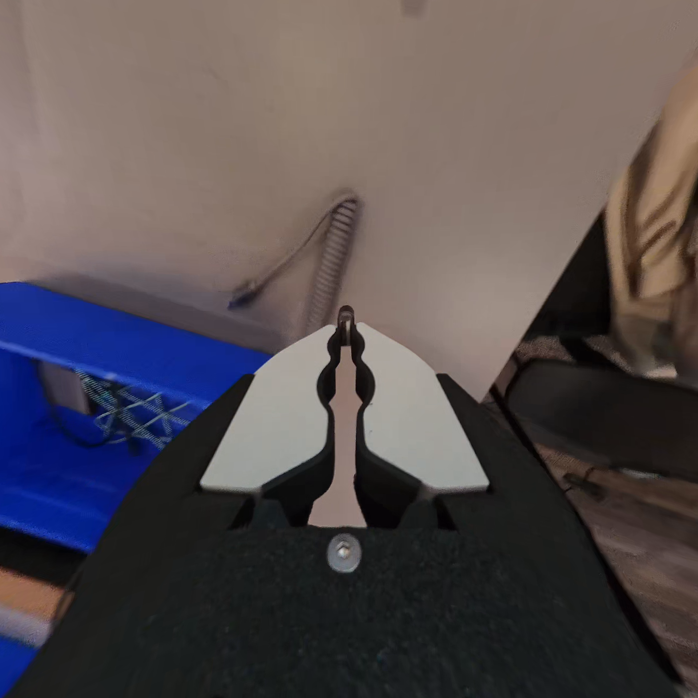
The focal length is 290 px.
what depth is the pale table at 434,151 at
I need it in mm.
199
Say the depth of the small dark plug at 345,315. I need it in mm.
137
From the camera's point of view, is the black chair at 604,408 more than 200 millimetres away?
Yep.
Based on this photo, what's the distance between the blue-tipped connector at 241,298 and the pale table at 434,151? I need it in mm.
189
